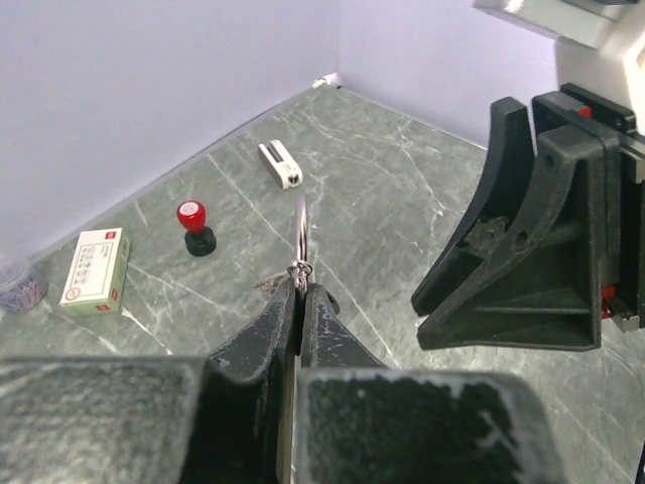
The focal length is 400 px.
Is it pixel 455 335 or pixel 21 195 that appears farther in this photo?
pixel 21 195

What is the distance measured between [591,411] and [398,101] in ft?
2.135

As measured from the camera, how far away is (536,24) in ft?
0.465

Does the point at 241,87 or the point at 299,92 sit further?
the point at 299,92

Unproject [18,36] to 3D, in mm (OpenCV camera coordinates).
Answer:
(-331, -227, 427)

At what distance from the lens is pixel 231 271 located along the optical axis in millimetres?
529

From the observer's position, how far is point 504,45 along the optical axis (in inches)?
25.22

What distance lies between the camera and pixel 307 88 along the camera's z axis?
2.819 feet

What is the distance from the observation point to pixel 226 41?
0.637 metres

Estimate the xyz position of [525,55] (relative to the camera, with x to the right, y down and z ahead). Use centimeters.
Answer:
(32.9, -30.4, 62.9)

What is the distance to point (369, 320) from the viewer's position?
1.590 feet

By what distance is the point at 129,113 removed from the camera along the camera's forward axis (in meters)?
0.574

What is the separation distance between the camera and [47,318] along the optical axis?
481 mm

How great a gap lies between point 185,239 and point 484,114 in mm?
576

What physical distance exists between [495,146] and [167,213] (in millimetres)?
520

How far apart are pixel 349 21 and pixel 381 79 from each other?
0.130 meters

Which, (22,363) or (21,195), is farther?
(21,195)

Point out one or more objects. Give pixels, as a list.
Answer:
- keyring (301, 237)
